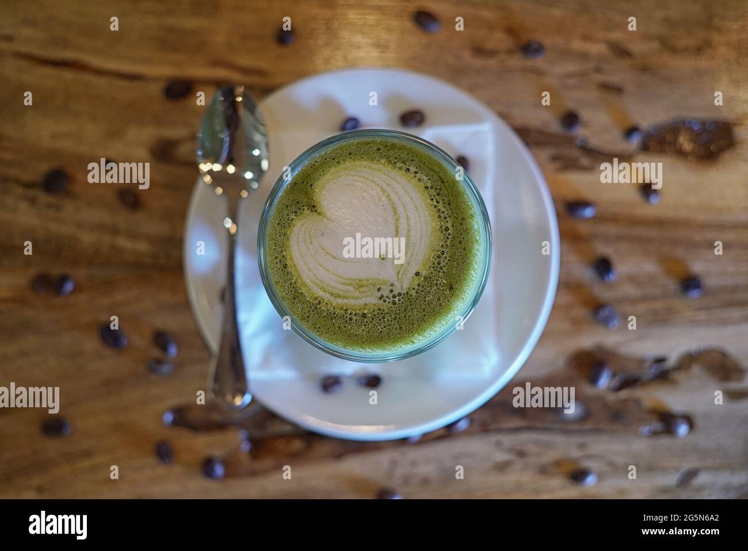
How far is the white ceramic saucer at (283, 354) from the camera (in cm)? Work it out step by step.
Endpoints: (183, 255), (559, 255)
Actual size ≈ 15.4 cm
Size in the image = 559 − 183 = 376 px
Focal length ≈ 630 px
Distance from the camera = focal length × actual size ÷ size in the image = 630 × 15.4 ÷ 376 = 25.8 cm
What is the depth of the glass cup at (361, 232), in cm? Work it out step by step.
Endpoints: (258, 245), (492, 245)
Actual size ≈ 8.8 cm
Size in the image = 492 − 258 = 234 px
Distance from the camera = focal length × actual size ÷ size in the image = 630 × 8.8 ÷ 234 = 23.7 cm
